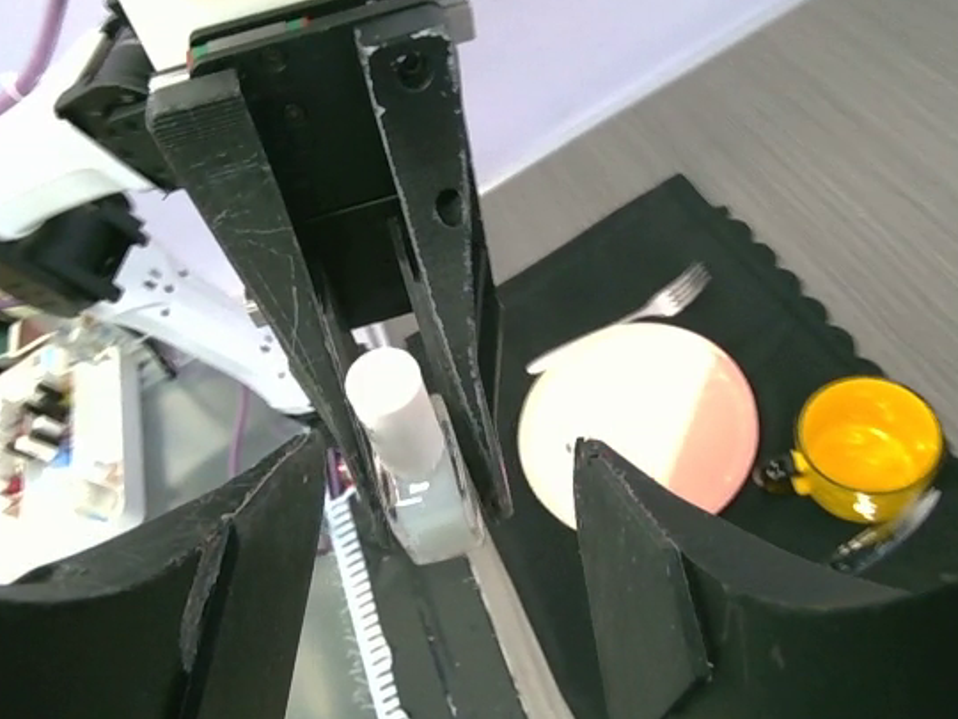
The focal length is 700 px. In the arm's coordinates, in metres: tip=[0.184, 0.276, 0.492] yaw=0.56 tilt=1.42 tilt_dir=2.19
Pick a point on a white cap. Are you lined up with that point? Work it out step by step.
White cap: at (387, 391)
Where the gripper would land if lowered vertically: (445, 446)
Offset right in the picture ≈ -0.006 m
Offset up in the picture ≈ 0.006 m
Picture right, in the arm's axes = (cos(yaw), sin(yaw)) = (cos(0.56), sin(0.56)) = (0.847, 0.531)
Picture up, in the arm's axes = (-sin(yaw), cos(yaw)) = (-0.531, 0.847)
Move = offset right × picture right + offset up × picture up = -0.006 × (0.847, 0.531) + 0.006 × (-0.531, 0.847) = (-0.008, 0.002) m
Goal = tip + move = (0.184, 0.276) + (-0.008, 0.002) = (0.176, 0.278) m
Distance to move = √((-0.008)² + 0.002²) = 0.008 m
Lined up (within 0.02 m)? 0.008 < 0.02, so yes
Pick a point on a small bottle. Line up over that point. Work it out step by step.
Small bottle: at (426, 496)
Where the gripper would land if lowered vertically: (445, 446)
Offset right in the picture ≈ -0.012 m
Offset up in the picture ≈ -0.003 m
Picture right, in the arm's axes = (cos(yaw), sin(yaw)) = (cos(0.56), sin(0.56)) = (0.847, 0.531)
Picture up, in the arm's axes = (-sin(yaw), cos(yaw)) = (-0.531, 0.847)
Move = offset right × picture right + offset up × picture up = -0.012 × (0.847, 0.531) + (-0.003) × (-0.531, 0.847) = (-0.009, -0.009) m
Goal = tip + move = (0.184, 0.276) + (-0.009, -0.009) = (0.175, 0.267) m
Distance to move = √((-0.009)² + (-0.009)²) = 0.013 m
Lined up to begin with (within 0.02 m)? 0.013 < 0.02, so yes
